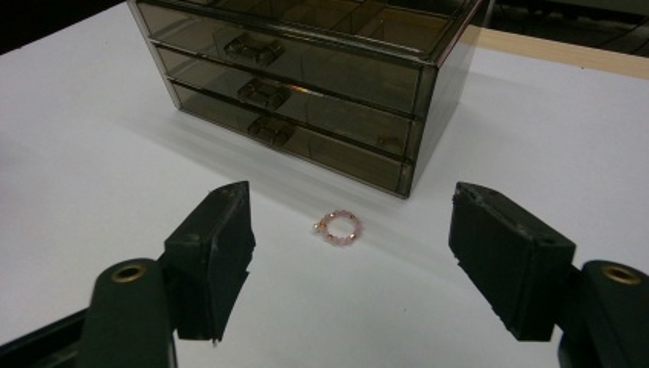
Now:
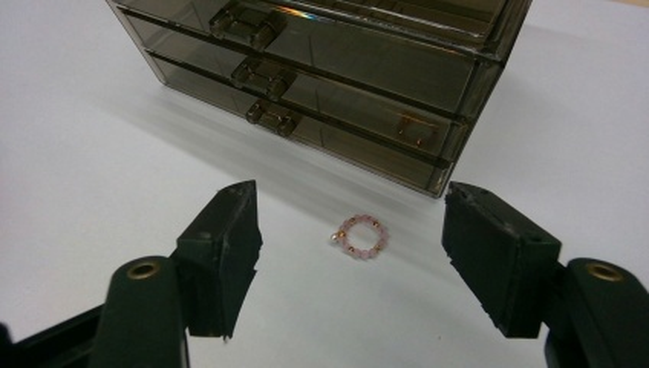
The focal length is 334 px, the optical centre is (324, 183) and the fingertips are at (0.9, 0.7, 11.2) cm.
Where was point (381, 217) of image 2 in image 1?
[357, 213]
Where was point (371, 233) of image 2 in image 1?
[348, 225]
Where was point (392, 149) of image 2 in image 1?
[366, 152]
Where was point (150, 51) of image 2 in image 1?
[172, 79]
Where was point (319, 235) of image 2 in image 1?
[302, 226]
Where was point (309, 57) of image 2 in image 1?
[301, 74]
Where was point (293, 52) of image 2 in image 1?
[288, 71]
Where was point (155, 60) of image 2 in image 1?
[174, 87]
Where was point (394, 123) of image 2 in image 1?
[366, 128]
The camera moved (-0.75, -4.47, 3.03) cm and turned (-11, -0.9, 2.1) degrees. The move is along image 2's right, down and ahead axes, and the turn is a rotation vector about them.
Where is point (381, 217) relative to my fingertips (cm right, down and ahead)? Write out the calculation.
Match in image 1: (357, 213)
Lens distortion: small
Corrected for the turn = (357, 213) rotated by (11, 0.9, -2.1) degrees = (362, 147)
Disparity in y = 147 - 217 = -70 px
Pixels from centre = 147 - 183 = -36 px
Depth = (focal length × move down - pixels from centre × move ahead) / disparity = (334 × (-4.47) - (-36) × 3.03) / (-70) = (-1492.98 - (-109.08)) / (-70) = -1383.9 / (-70) = 19.8 cm
Right of the camera = (x - centre x) × depth / focal length = (381 - 324) × 19.8 / 334 = 3.4 cm
Down from the camera = (y - centre y) × depth / focal length = (217 - 183) × 19.8 / 334 = 2.0 cm
From the fingertips = (right, down, depth) - fingertips = (3.4, 2.0, 19.8) - (0.9, 0.7, 11.2) = (2.5, 1.3, 8.6) cm
Between the fingers? no
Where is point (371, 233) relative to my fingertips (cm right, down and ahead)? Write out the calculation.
Match in image 1: (348, 225)
Lens distortion: small
Corrected for the turn = (348, 225) rotated by (11, 0.9, -2.1) degrees = (353, 160)
Disparity in y = 160 - 233 = -73 px
Pixels from centre = 160 - 183 = -23 px
Depth = (focal length × move down - pixels from centre × move ahead) / disparity = (334 × (-4.47) - (-23) × 3.03) / (-73) = (-1492.98 - (-69.69)) / (-73) = -1423.29 / (-73) = 19.5 cm
Right of the camera = (x - centre x) × depth / focal length = (371 - 324) × 19.5 / 334 = 2.7 cm
Down from the camera = (y - centre y) × depth / focal length = (233 - 183) × 19.5 / 334 = 2.9 cm
From the fingertips = (right, down, depth) - fingertips = (2.7, 2.9, 19.5) - (0.9, 0.7, 11.2) = (1.8, 2.2, 8.3) cm
Between the fingers? no
